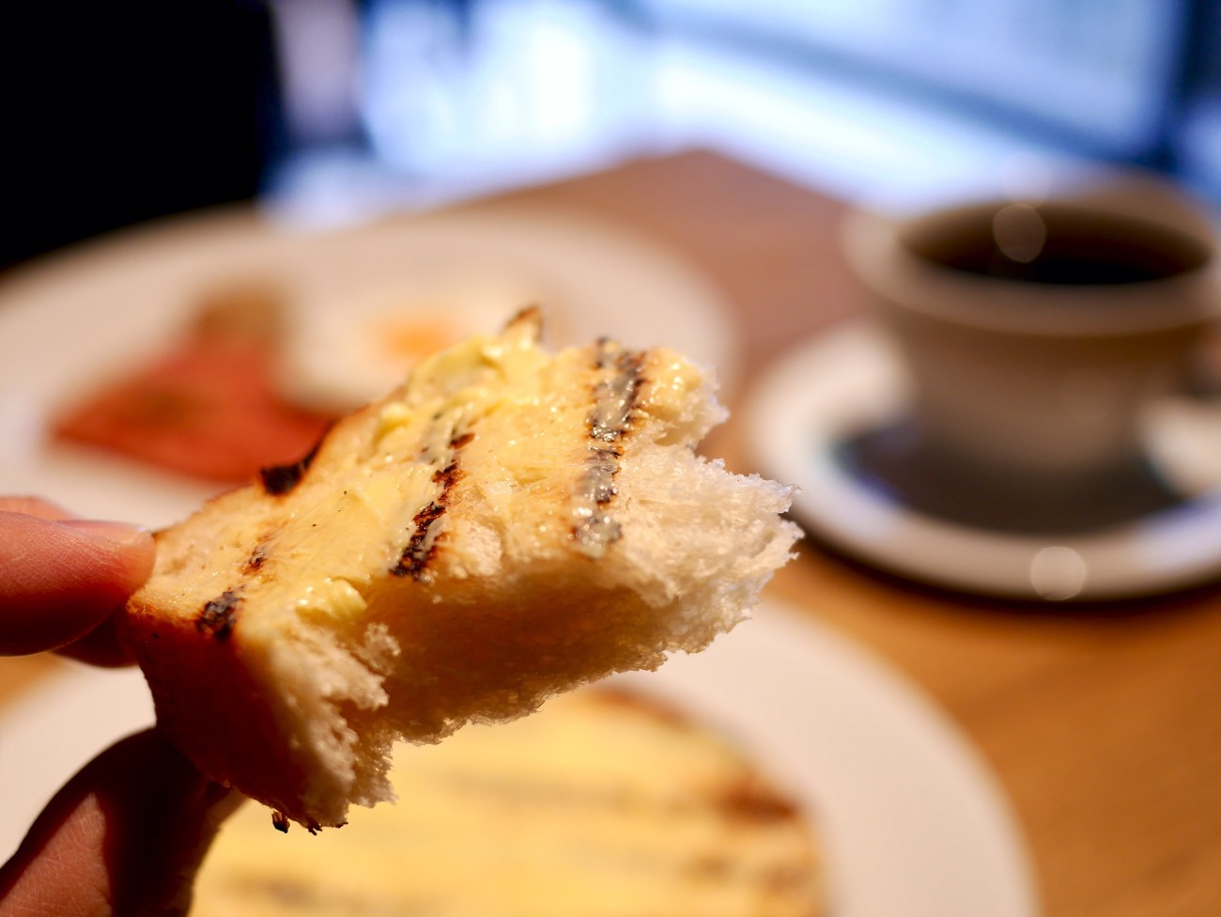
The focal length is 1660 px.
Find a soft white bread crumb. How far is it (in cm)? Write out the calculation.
Position in the image: (450, 567)
Endpoints: (157, 699), (723, 415)
Apparent span = √((723 − 157)² + (699 − 415)²) = 633 px
True span ≈ 7.1 cm
Depth = focal length × true span / apparent span = 1660 × 7.1 / 633 = 18.6 cm
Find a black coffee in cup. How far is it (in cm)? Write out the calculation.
Position in the image: (1055, 244)
Endpoints: (906, 237), (1209, 254)
Apparent span = √((1209 − 906)² + (254 − 237)²) = 303 px
True span ≈ 7.3 cm
Depth = focal length × true span / apparent span = 1660 × 7.3 / 303 = 40.0 cm
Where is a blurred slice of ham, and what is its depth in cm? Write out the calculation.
Position in the image: (206, 398)
Endpoints: (64, 440), (276, 374)
Apparent span = √((276 − 64)² + (440 − 374)²) = 222 px
True span ≈ 6.7 cm
Depth = focal length × true span / apparent span = 1660 × 6.7 / 222 = 50.1 cm
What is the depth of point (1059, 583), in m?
0.342
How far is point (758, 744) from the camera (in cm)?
29.3
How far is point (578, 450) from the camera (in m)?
0.188
